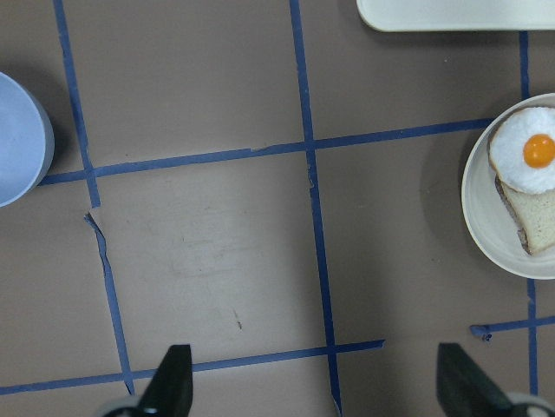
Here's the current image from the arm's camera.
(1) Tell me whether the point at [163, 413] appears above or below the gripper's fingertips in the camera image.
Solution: below
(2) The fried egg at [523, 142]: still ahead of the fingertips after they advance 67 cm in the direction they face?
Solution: no
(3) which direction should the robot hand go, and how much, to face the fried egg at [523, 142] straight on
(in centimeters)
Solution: 23.8 cm right, 9.7 cm up
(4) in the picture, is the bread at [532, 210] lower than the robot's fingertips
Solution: no
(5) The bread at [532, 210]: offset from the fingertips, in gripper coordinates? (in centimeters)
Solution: 26.1 cm right, 2.5 cm up, 28.3 cm forward
